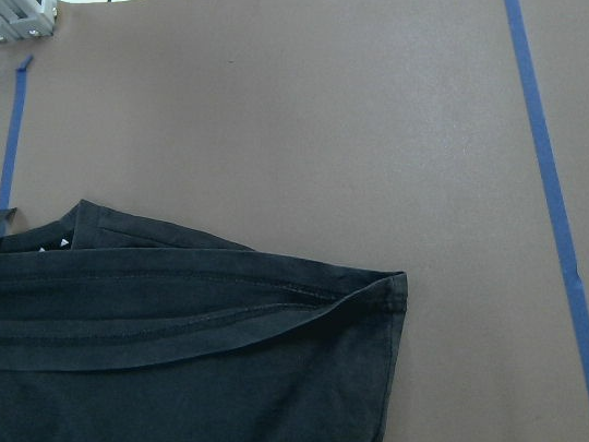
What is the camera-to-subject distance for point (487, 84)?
1.184 ft

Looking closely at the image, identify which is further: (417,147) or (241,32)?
(241,32)

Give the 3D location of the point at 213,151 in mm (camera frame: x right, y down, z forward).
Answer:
(-61, -52, 376)

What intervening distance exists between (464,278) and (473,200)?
0.054m

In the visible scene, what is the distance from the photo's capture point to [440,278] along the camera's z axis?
0.324 meters

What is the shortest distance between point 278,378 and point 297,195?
0.404 ft

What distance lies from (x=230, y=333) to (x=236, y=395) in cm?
3.8

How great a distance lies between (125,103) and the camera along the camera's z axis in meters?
0.402

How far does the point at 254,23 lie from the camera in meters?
0.408

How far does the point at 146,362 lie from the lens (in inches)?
12.97

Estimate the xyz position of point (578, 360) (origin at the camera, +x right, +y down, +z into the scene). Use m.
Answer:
(0.165, 0.081, 0.297)

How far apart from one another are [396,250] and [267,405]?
127 millimetres

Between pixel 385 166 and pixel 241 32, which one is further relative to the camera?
pixel 241 32

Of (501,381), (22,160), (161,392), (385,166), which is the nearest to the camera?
(501,381)

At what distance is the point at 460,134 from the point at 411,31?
0.094m

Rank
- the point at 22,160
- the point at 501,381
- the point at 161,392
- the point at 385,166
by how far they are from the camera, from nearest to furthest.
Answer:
the point at 501,381, the point at 161,392, the point at 385,166, the point at 22,160

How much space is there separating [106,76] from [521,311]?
0.357 m

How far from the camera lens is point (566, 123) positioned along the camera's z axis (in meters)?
0.343

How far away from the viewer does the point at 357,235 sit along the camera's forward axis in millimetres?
341

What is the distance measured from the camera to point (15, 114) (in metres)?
0.415

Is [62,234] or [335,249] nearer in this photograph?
[335,249]

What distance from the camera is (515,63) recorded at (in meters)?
0.362

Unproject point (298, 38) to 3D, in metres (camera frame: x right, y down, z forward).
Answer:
(0.003, -0.144, 0.397)
